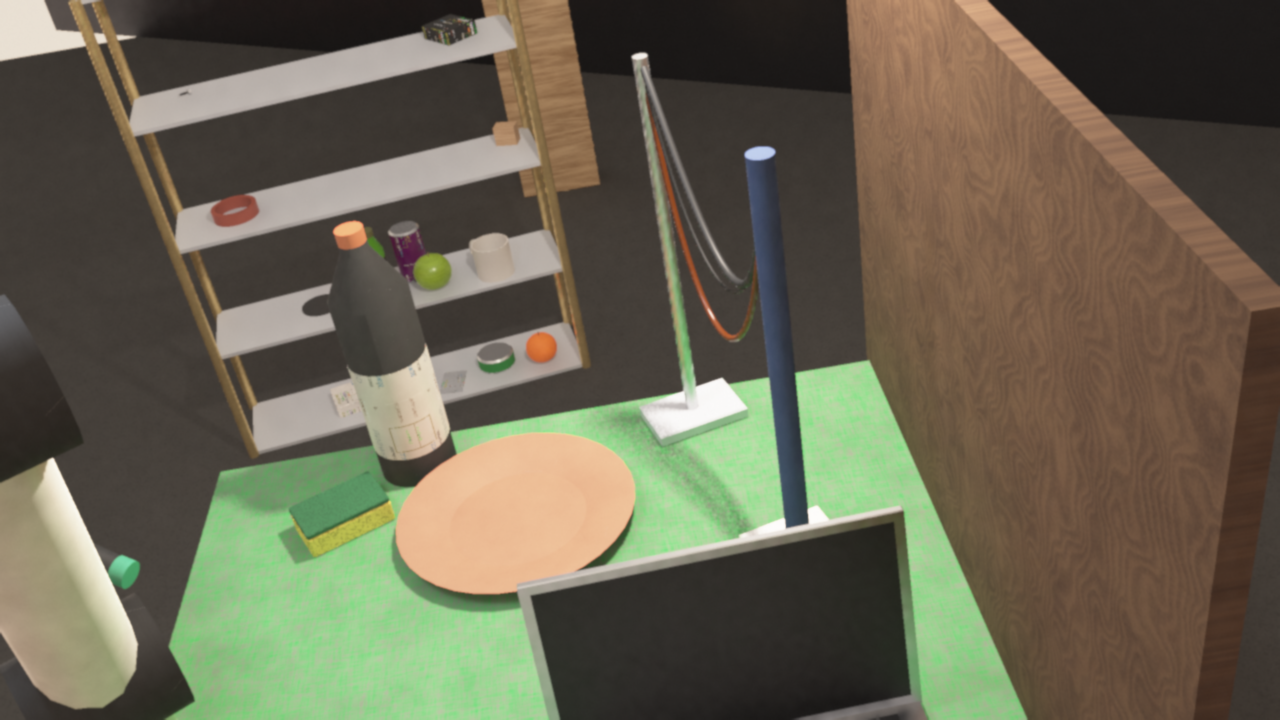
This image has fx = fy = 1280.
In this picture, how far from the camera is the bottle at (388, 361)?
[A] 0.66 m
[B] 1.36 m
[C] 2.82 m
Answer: B
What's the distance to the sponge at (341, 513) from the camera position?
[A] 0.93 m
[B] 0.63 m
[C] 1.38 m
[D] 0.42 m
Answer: C
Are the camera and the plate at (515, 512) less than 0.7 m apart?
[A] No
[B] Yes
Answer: A
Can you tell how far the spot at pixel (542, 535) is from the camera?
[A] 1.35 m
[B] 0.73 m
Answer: A
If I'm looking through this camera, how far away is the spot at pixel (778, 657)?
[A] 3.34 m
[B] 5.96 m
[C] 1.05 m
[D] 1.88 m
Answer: C
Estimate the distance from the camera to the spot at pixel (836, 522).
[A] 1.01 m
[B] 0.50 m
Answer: A
